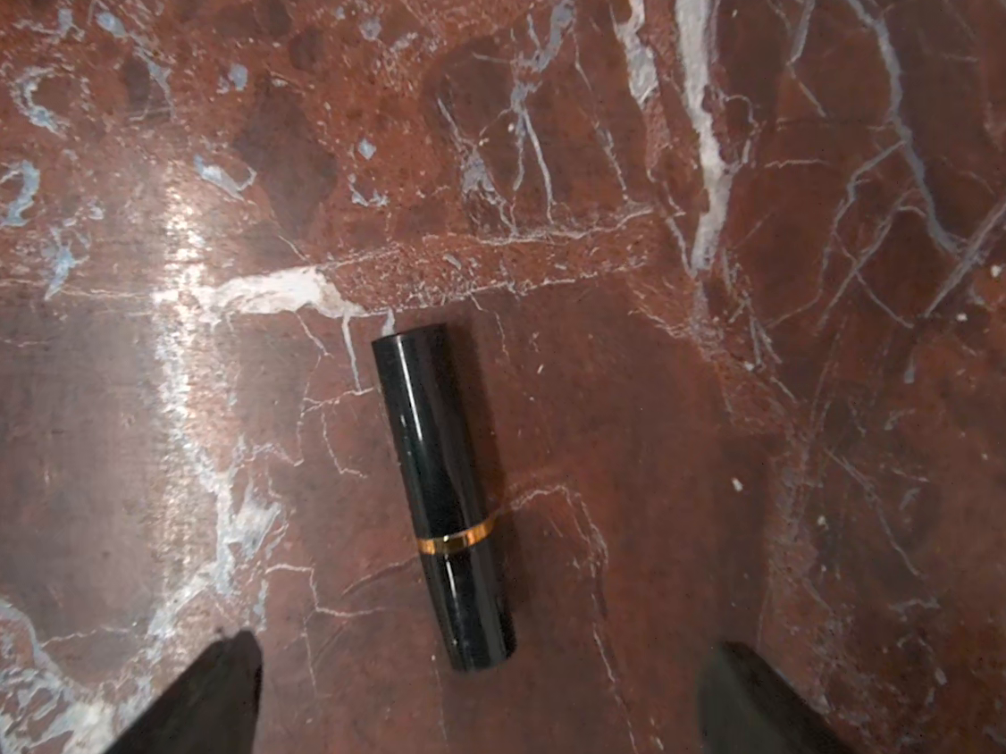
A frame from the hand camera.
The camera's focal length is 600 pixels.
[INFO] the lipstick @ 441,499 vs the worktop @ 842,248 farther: worktop
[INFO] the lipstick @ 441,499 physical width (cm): 1.8
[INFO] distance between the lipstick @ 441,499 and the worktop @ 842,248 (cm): 12.6
